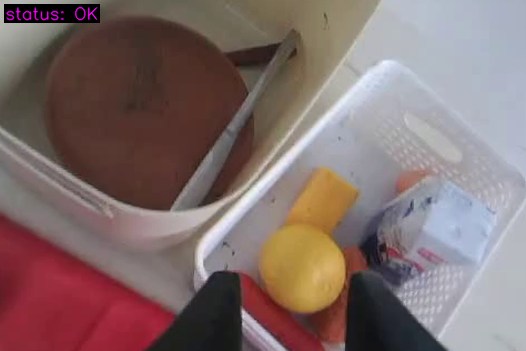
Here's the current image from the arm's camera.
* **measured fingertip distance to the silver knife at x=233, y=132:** 294 mm
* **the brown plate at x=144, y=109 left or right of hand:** left
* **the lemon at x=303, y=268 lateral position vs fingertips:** 8 mm right
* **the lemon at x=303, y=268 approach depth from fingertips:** 204 mm
